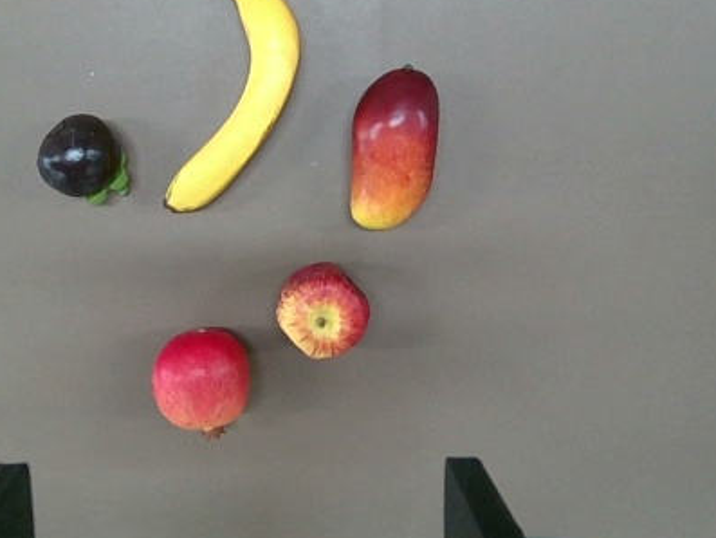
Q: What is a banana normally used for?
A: A banana is normally eaten as food.
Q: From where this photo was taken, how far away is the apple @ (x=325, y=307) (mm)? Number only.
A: 518
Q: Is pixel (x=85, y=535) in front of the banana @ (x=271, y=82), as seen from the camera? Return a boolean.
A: False
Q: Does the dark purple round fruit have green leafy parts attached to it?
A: Yes, it has green leafy parts at its lower right.
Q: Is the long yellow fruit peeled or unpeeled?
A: It is unpeeled.
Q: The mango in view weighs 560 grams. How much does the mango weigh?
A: The mango weighs 560 grams.
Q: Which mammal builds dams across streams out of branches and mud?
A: The beaver builds dams out of branches and mud.
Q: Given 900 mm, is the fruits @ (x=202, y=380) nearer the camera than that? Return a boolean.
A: True
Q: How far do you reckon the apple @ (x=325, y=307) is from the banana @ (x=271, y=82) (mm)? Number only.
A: 169
